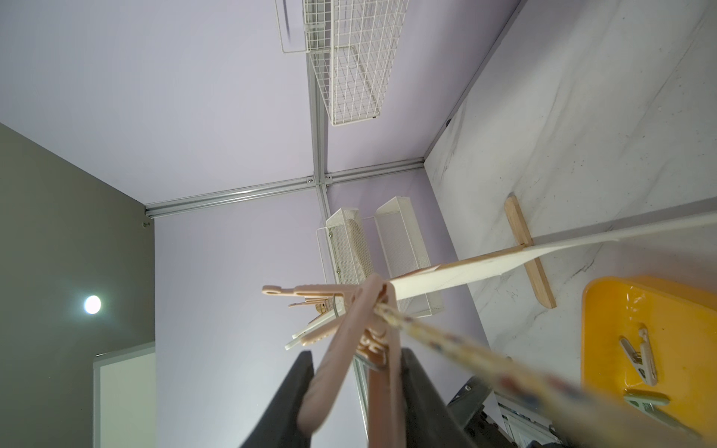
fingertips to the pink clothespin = 0.016 metres.
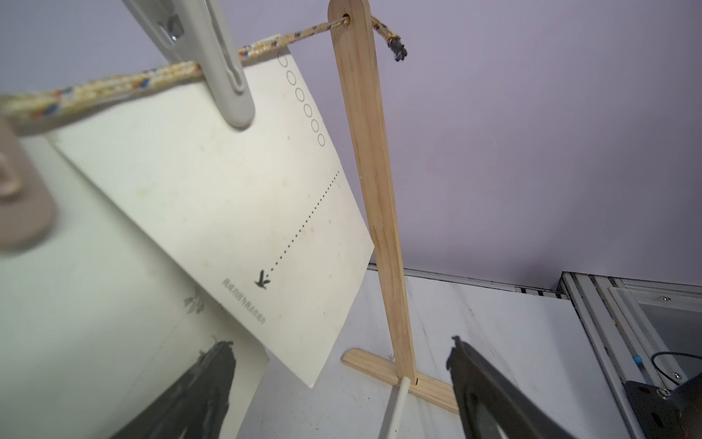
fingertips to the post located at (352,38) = 0.171 metres.
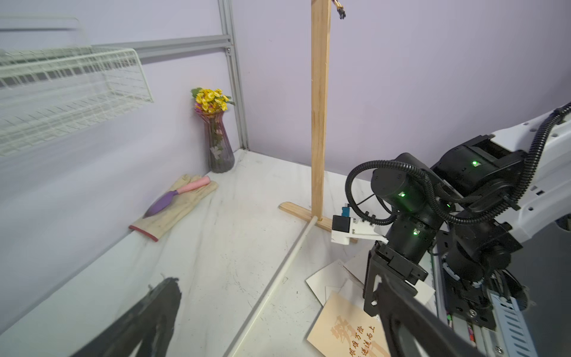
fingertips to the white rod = 0.392 metres.
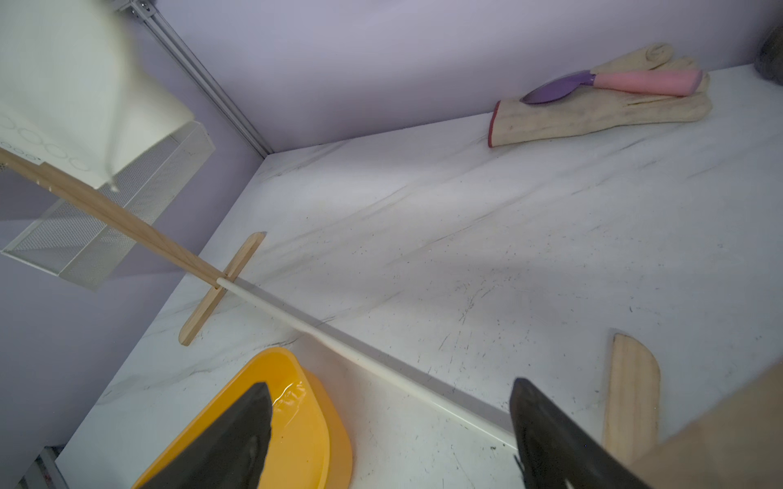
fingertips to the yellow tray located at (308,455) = 0.274 metres.
